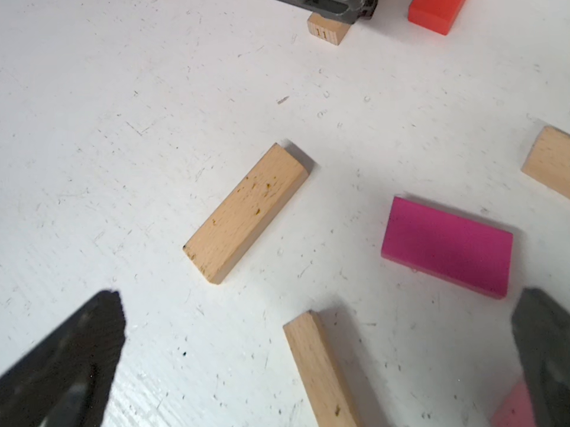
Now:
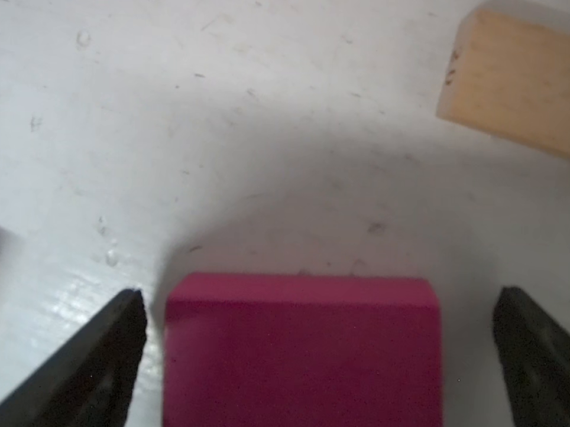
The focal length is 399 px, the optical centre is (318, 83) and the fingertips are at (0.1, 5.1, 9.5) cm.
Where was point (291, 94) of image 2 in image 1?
[454, 144]
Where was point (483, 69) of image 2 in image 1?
[544, 148]
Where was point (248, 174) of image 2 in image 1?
[428, 171]
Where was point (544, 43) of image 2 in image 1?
out of view
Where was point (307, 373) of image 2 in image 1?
[450, 245]
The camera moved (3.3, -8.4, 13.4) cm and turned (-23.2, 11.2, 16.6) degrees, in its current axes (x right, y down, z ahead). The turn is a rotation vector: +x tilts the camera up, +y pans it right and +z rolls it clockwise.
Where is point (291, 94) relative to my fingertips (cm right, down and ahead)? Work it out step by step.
In image 1: (454, 144)
Lens distortion: small
Without the rotation = (454, 144) rotated by (23.2, -11.2, -16.6) degrees = (363, -48)
Disparity in y = -48 − 94 = -142 px
Pixels from centre = -48 − 83 = -131 px
Depth = (focal length × move down − pixels from centre × move ahead) ÷ disparity = (399 × (-8.4) − (-131) × 13.4) ÷ (-142) = (-3351.6 − (-1755.4)) ÷ (-142) = -1596.2 ÷ (-142) = 11.2 cm
Right of the camera = (x − centre x) × depth ÷ focal length = (291 − 318) × 11.2 ÷ 399 = -0.8 cm
Down from the camera = (y − centre y) × depth ÷ focal length = (94 − 83) × 11.2 ÷ 399 = 0.3 cm
Offset = (right, down, depth) − fingertips = (-0.8, 0.3, 11.2) − (0.1, 5.1, 9.5) = (-0.9, -4.8, 1.7) cm
Between the fingers? no
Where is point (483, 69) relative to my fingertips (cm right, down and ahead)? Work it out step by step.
In image 1: (544, 148)
Lens distortion: small, but non-square pixels can throw off triangulation
Depth ≈ 8.9 cm
Right of the camera = (x − centre x) × depth ÷ focal length = (483 − 318) × 8.9 ÷ 399 = 3.7 cm
Down from the camera = (y − centre y) × depth ÷ focal length = (69 − 83) × 8.9 ÷ 399 = -0.3 cm
Offset = (right, down, depth) − fingertips = (3.7, -0.3, 8.9) − (0.1, 5.1, 9.5) = (3.6, -5.4, -0.6) cm
Between the fingers? no
